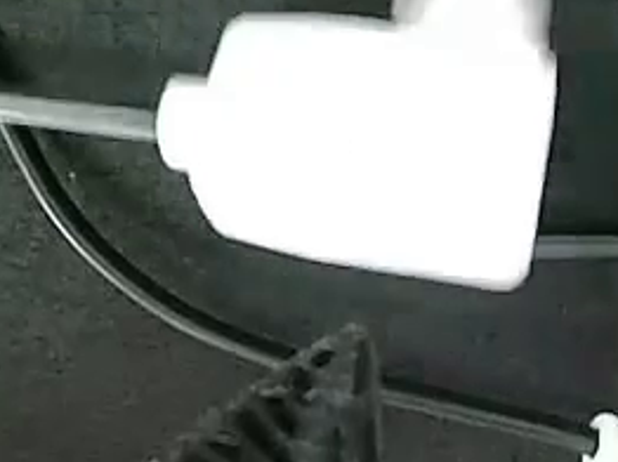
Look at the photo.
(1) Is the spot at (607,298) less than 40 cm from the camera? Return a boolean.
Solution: true
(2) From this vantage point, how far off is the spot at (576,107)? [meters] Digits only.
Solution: 0.174
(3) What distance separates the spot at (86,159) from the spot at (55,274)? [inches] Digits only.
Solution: 1.0
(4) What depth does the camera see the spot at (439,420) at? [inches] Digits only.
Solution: 8.2
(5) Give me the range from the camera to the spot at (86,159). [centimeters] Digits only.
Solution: 19.7
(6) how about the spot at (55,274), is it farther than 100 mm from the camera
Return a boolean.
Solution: true
